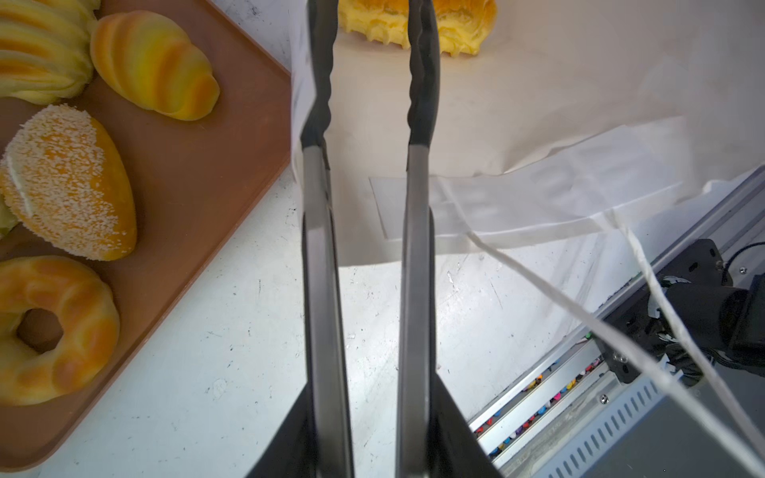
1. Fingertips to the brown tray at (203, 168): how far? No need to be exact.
Distance from the claw tips to the brown tray is estimated at 24 cm.
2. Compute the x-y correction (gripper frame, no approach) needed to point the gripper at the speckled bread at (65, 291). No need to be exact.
The alignment correction needed for the speckled bread at (65, 291) in the end effector's frame is 24 cm to the left and 4 cm down.
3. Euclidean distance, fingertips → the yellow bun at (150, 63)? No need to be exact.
Distance from the claw tips to the yellow bun at (150, 63) is estimated at 26 cm.
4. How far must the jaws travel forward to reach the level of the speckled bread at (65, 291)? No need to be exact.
Only counting the approach direction, the speckled bread at (65, 291) is forward of the fingertip plane by 11 cm.
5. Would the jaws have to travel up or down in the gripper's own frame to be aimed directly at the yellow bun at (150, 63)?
For pointing at the yellow bun at (150, 63), the required vertical shift in the gripper's frame is up.
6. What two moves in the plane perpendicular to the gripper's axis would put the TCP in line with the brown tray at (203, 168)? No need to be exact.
Aligning the claw with the brown tray at (203, 168) in the end effector's frame takes 15 cm to the left and 3 cm up.
